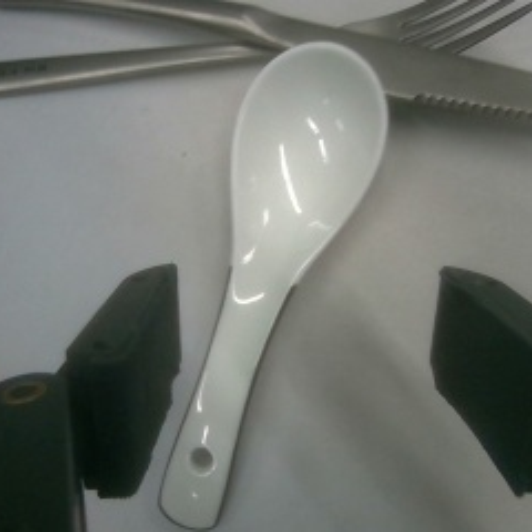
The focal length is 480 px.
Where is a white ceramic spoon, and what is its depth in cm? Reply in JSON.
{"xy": [282, 209], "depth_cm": 13.7}
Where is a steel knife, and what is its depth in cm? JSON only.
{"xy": [513, 89], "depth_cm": 13.3}
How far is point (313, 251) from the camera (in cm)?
13.3
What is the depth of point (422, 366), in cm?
13.2
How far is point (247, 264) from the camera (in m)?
0.133
